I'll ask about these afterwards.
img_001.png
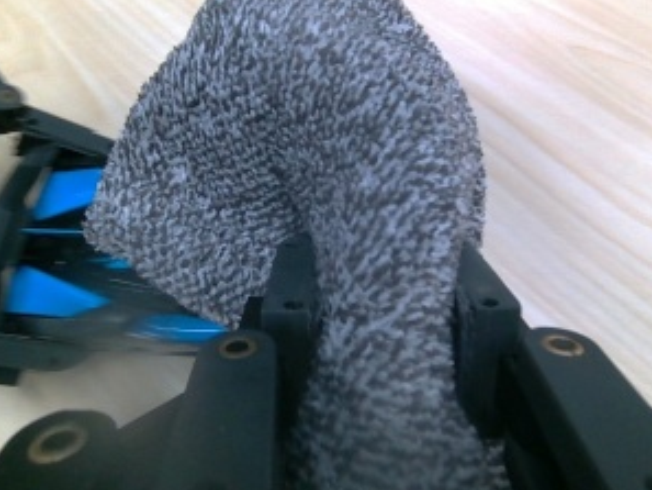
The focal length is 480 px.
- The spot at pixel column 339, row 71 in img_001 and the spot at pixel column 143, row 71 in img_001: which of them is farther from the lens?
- the spot at pixel column 143, row 71 in img_001
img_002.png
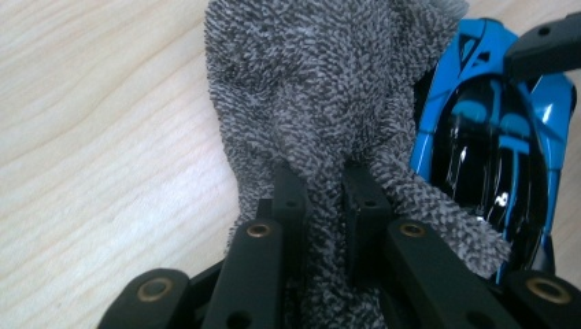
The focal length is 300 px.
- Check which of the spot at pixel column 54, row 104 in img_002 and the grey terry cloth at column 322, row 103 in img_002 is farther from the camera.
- the spot at pixel column 54, row 104 in img_002
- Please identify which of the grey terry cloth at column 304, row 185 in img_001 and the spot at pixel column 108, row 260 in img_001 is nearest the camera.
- the grey terry cloth at column 304, row 185 in img_001
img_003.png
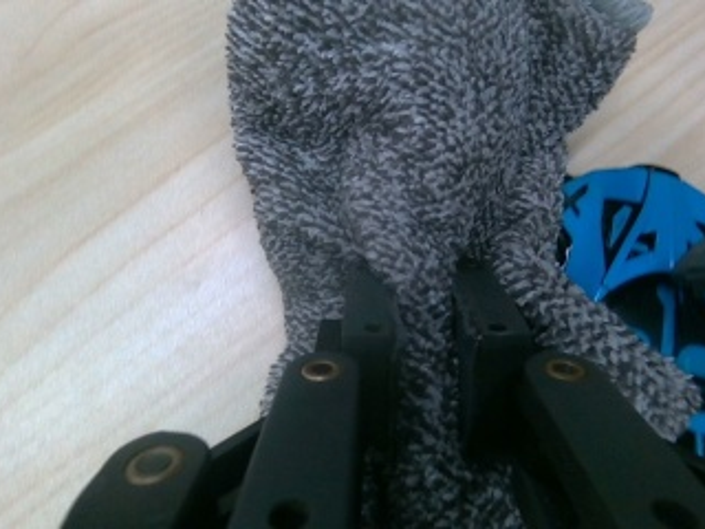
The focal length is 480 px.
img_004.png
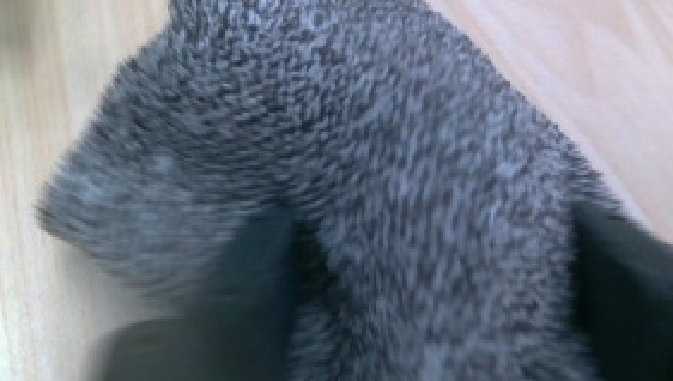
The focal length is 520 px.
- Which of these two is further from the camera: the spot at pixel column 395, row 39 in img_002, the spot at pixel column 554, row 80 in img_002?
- the spot at pixel column 554, row 80 in img_002
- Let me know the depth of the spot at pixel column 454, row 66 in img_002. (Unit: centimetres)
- around 11.7 cm
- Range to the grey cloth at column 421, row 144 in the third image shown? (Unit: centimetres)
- around 7.7 cm
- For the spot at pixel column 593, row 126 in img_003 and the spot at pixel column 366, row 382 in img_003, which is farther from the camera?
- the spot at pixel column 593, row 126 in img_003
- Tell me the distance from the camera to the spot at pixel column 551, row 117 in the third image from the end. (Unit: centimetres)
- around 11.6 cm
